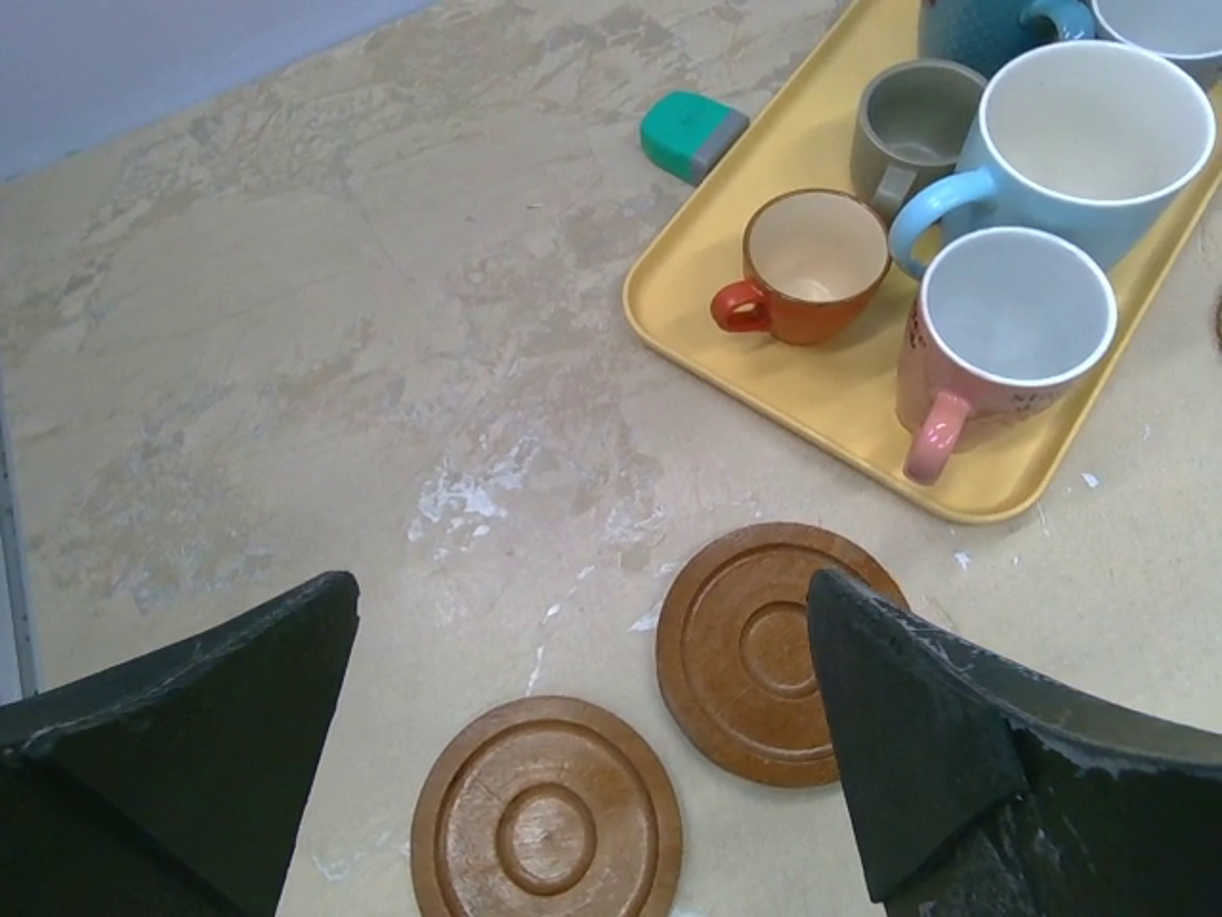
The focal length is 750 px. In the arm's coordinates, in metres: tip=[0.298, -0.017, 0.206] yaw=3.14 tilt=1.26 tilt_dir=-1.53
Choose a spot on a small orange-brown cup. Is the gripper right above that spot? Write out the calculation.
Small orange-brown cup: pixel (812, 268)
Where the gripper would land: (654, 703)
Error right in the image ≈ 0.080 m
Error up in the image ≈ 0.180 m
Image right, in the arm's axes = (cos(yaw), sin(yaw)) = (cos(3.14), sin(3.14)) = (-1.000, 0.002)
Image up, in the arm's axes = (-sin(yaw), cos(yaw)) = (-0.002, -1.000)
Move = error right × image right + error up × image up = 0.080 × (-1.000, 0.002) + 0.180 × (-0.002, -1.000) = (-0.080, -0.180) m
New position = tip + move = (0.298, -0.017) + (-0.080, -0.180) = (0.218, -0.197) m
Distance to move = √((-0.080)² + (-0.180)²) = 0.197 m
Lined up (within 0.02 m)? 0.197 ≥ 0.02, so no
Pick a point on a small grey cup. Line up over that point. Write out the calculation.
Small grey cup: pixel (917, 119)
Where the gripper would land: (654, 703)
Error right in the image ≈ 0.144 m
Error up in the image ≈ 0.273 m
Image right, in the arm's axes = (cos(yaw), sin(yaw)) = (cos(3.14), sin(3.14)) = (-1.000, 0.002)
Image up, in the arm's axes = (-sin(yaw), cos(yaw)) = (-0.002, -1.000)
Move = error right × image right + error up × image up = 0.144 × (-1.000, 0.002) + 0.273 × (-0.002, -1.000) = (-0.145, -0.273) m
New position = tip + move = (0.298, -0.017) + (-0.145, -0.273) = (0.153, -0.290) m
Distance to move = √((-0.145)² + (-0.273)²) = 0.309 m
Already lined up (within 0.02 m)? 0.309 ≥ 0.02, so no
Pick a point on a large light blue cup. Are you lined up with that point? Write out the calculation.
Large light blue cup: pixel (1089, 146)
Where the gripper would land: (654, 703)
Error right in the image ≈ 0.193 m
Error up in the image ≈ 0.206 m
Image right, in the arm's axes = (cos(yaw), sin(yaw)) = (cos(3.14), sin(3.14)) = (-1.000, 0.002)
Image up, in the arm's axes = (-sin(yaw), cos(yaw)) = (-0.002, -1.000)
Move = error right × image right + error up × image up = 0.193 × (-1.000, 0.002) + 0.206 × (-0.002, -1.000) = (-0.193, -0.206) m
New position = tip + move = (0.298, -0.017) + (-0.193, -0.206) = (0.105, -0.223) m
Distance to move = √((-0.193)² + (-0.206)²) = 0.282 m
Lined up (within 0.02 m)? 0.282 ≥ 0.02, so no
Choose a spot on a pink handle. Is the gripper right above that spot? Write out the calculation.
Pink handle: pixel (938, 438)
Where the gripper would land: (654, 703)
Error right in the image ≈ 0.113 m
Error up in the image ≈ 0.083 m
Image right, in the arm's axes = (cos(yaw), sin(yaw)) = (cos(3.14), sin(3.14)) = (-1.000, 0.002)
Image up, in the arm's axes = (-sin(yaw), cos(yaw)) = (-0.002, -1.000)
Move = error right × image right + error up × image up = 0.113 × (-1.000, 0.002) + 0.083 × (-0.002, -1.000) = (-0.113, -0.083) m
New position = tip + move = (0.298, -0.017) + (-0.113, -0.083) = (0.185, -0.100) m
Distance to move = √((-0.113)² + (-0.083)²) = 0.140 m
Lined up (within 0.02 m)? 0.140 ≥ 0.02, so no
